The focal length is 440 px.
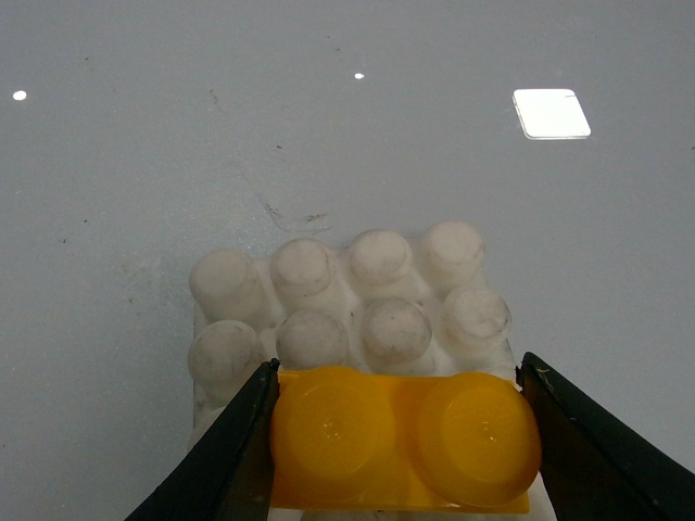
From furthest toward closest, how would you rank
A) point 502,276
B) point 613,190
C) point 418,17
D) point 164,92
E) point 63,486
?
point 418,17, point 164,92, point 613,190, point 502,276, point 63,486

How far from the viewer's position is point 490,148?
0.238 m

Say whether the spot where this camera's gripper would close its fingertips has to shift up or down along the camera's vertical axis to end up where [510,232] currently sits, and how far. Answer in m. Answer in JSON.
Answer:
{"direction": "up", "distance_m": 0.038}

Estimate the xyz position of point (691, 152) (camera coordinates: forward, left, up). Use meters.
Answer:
(0.239, -0.192, 0.064)

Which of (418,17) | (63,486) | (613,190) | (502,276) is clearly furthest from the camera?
(418,17)

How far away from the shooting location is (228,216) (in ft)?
0.698

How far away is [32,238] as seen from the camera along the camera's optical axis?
0.673 ft

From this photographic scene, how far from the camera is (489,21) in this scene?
30.5 centimetres

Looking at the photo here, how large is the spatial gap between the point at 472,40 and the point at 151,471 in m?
0.308

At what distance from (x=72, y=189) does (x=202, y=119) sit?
3.08 inches

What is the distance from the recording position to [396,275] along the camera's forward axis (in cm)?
16.4

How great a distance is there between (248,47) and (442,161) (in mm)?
155

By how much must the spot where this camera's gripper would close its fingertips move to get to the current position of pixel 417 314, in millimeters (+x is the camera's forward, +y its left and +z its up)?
(56, -17, 4)

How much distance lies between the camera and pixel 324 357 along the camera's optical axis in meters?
0.147

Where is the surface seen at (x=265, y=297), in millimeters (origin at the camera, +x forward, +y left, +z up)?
(169, 32, -12)

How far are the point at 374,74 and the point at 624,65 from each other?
0.166m

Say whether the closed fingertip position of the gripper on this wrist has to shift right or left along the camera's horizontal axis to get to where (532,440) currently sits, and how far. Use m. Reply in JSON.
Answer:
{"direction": "right", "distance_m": 0.027}

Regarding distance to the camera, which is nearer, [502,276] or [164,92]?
[502,276]

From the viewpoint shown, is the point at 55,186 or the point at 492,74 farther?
the point at 492,74

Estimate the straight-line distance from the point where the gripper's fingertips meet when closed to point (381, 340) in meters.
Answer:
0.052

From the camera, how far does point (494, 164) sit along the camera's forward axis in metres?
0.231

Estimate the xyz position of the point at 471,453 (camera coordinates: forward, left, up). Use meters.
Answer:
(0.079, -0.023, -0.034)

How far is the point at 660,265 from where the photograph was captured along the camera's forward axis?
200 mm

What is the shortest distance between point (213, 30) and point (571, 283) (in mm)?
275

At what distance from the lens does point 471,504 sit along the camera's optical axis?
3.09 inches

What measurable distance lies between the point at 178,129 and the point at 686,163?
0.282 metres

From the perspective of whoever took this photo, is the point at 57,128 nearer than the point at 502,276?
No
